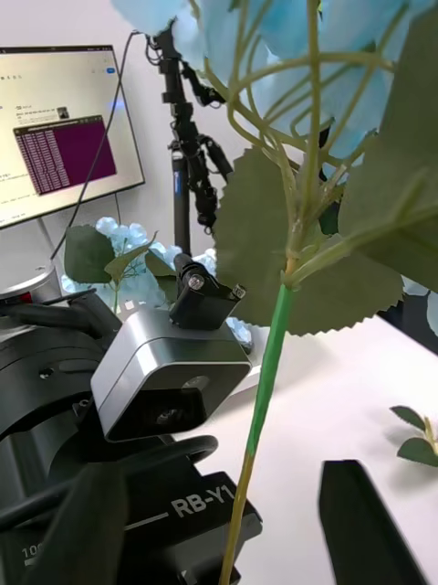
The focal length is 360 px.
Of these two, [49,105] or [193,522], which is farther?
[49,105]

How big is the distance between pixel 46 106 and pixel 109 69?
1.153ft

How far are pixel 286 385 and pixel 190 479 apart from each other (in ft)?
1.271

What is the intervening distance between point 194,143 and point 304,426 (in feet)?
2.492

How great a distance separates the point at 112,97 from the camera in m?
1.605

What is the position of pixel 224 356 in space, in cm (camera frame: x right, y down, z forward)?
(0.3, 2.1, 12.0)

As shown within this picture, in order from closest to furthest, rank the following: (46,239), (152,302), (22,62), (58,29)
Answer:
(152,302) < (22,62) < (58,29) < (46,239)

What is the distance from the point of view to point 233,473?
0.413 metres

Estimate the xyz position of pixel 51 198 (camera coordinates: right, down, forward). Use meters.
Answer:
(-0.696, -0.405, 1.524)

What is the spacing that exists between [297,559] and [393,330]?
14.91 inches

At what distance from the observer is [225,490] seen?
0.153m

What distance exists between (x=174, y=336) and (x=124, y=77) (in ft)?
6.293

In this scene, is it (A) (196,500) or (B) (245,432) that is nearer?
(A) (196,500)

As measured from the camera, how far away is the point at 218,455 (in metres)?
0.437

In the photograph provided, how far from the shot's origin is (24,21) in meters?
1.394

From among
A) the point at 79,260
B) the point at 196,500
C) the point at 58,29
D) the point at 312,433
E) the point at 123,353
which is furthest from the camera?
the point at 58,29

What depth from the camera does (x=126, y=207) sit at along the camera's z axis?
1.967 metres

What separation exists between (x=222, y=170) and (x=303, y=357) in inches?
27.48

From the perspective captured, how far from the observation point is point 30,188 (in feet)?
4.769

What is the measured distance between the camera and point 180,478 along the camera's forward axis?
15.0 cm

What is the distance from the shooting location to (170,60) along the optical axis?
2.657 ft

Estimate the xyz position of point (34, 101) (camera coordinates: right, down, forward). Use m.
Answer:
(-0.699, -0.747, 1.377)

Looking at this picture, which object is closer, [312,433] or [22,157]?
[312,433]
